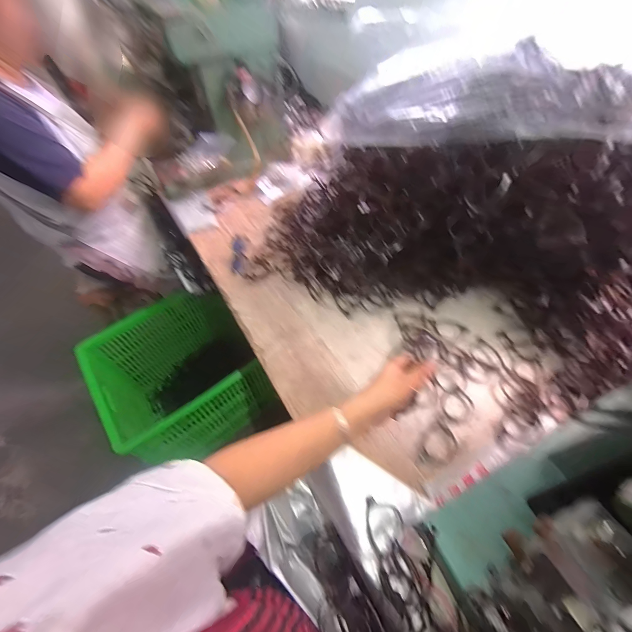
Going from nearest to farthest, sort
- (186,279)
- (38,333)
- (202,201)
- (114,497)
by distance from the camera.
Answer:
(114,497) < (202,201) < (186,279) < (38,333)

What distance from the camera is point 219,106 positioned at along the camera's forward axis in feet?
3.275

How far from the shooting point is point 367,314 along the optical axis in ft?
2.270

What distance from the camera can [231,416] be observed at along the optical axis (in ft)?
4.095

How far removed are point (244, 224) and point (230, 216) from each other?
8.8cm

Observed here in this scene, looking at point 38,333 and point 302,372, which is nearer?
point 302,372

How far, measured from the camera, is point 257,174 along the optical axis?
1.140m

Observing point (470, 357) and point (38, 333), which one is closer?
point (470, 357)

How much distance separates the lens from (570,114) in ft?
1.340

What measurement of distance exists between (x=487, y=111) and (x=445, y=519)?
0.590m

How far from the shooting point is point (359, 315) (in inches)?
27.23

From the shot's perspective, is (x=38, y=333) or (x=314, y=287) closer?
(x=314, y=287)

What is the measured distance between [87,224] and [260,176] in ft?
2.111

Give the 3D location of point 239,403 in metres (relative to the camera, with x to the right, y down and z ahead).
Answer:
(-0.320, 0.369, 1.249)

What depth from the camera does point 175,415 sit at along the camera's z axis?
39.92 inches

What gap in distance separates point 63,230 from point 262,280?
838 mm

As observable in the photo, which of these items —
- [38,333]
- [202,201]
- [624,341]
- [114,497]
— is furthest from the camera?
[38,333]

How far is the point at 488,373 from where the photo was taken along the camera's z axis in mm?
604

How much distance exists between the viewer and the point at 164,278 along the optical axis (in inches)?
48.93

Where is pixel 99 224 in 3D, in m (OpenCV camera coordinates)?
(-0.791, -0.336, 1.085)

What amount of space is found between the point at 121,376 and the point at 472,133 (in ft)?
5.615

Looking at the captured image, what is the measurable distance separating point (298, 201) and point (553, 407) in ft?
2.920

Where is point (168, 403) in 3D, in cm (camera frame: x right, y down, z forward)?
(-83.1, 49.3, 167.5)
